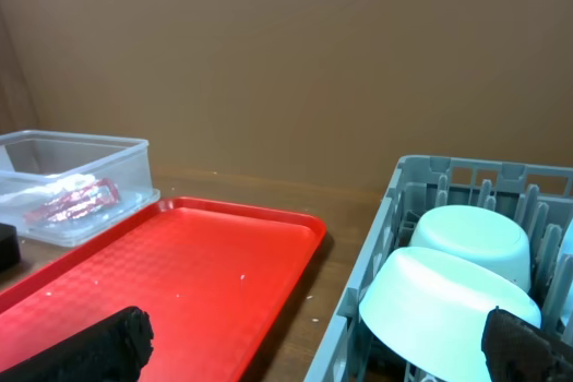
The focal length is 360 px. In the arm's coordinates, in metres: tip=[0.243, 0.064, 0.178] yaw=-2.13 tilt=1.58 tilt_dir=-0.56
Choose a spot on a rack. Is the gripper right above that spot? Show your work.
Rack: at (345, 302)
Spot straight below the gripper: below the image
Offset right in the image ≈ 0.019 m
Offset up in the image ≈ 0.119 m
Image right, in the arm's axes = (cos(yaw), sin(yaw)) = (cos(-2.13), sin(-2.13)) = (-0.531, -0.848)
Image up, in the arm's axes = (-sin(yaw), cos(yaw)) = (0.848, -0.531)
Move = offset right × image right + offset up × image up = 0.019 × (-0.531, -0.848) + 0.119 × (0.848, -0.531) = (0.091, -0.079) m
Target = tip + move = (0.243, 0.064) + (0.091, -0.079) = (0.334, -0.015) m
Distance to move = √(0.091² + (-0.079)²) = 0.121 m
Lined up (within 0.02 m)? 0.121 ≥ 0.02, so no
